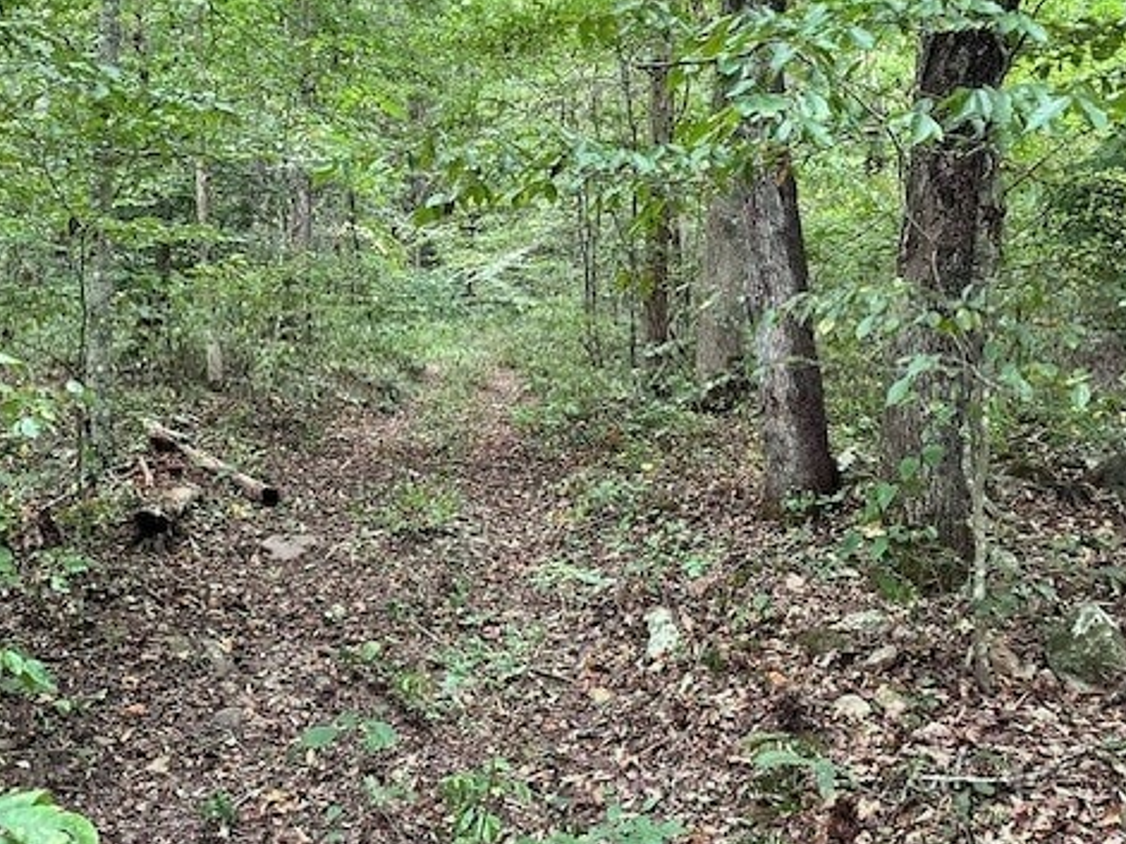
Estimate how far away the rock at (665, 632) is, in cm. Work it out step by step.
Edge pixels: (659, 606), (659, 659)
Actual span ~ 31.4 cm
Apparent span = 659 - 606 = 53 px
Focal length ~ 940 px
Depth = focal length * actual span / apparent span = 940 * 31.4 / 53 = 556.9 cm
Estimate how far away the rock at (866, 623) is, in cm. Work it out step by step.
Edge pixels: (831, 630), (893, 617)
Actual span ~ 33.5 cm
Apparent span = sqrt((893 - 831)**2 + (630 - 617)**2) = 63 px
Depth = focal length * actual span / apparent span = 940 * 33.5 / 63 = 499.8 cm
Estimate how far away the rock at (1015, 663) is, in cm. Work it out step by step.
Edge pixels: (989, 646), (1033, 677)
Actual span ~ 25.7 cm
Apparent span = sqrt((1033 - 989)**2 + (677 - 646)**2) = 54 px
Depth = focal length * actual span / apparent span = 940 * 25.7 / 54 = 447.4 cm
